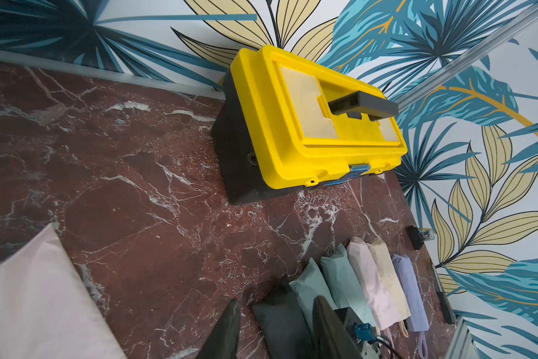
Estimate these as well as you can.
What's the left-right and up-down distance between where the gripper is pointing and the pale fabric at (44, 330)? left by 0.21 m / down by 0.11 m
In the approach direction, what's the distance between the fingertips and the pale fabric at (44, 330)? 0.05 m
